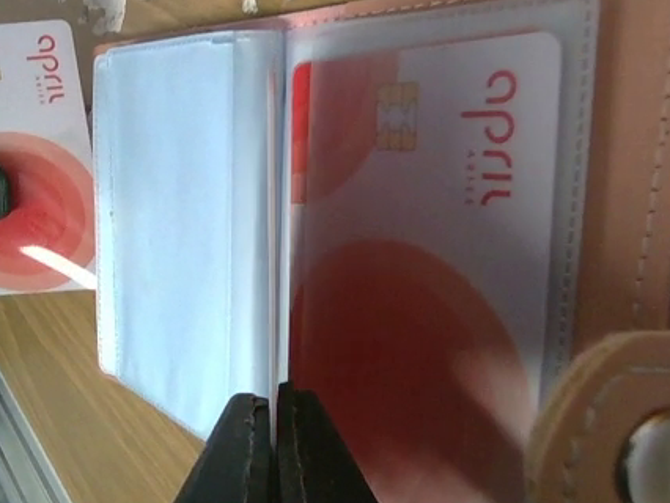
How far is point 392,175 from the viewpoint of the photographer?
4.05 inches

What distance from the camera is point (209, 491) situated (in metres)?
0.06

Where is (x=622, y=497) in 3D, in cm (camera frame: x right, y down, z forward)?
(2.7, 2.3, 6.2)

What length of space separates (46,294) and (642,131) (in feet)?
0.74

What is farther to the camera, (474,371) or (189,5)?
(189,5)

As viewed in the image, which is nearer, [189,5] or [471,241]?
[471,241]

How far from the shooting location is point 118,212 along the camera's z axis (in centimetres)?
16.1

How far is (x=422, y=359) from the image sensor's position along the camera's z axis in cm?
10.4

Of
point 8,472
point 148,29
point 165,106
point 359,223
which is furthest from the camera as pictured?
point 8,472

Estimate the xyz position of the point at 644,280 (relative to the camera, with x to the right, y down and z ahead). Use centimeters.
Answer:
(4.2, 0.4, 8.8)

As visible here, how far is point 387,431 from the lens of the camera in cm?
11.1

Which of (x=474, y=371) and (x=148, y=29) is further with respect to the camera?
(x=148, y=29)

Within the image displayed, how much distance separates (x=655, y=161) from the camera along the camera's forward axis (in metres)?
0.09

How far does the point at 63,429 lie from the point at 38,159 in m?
0.12

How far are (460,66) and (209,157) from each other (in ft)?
0.20

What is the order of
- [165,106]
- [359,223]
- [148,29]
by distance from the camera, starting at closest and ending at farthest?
[359,223], [165,106], [148,29]

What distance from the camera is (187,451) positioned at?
17.7 cm

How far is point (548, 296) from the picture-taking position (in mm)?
89

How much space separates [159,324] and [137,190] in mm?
35

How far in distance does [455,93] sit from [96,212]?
115 mm

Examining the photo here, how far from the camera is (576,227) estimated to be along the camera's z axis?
0.287 ft

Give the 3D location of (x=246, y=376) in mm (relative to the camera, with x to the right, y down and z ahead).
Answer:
(-18, 26, 127)
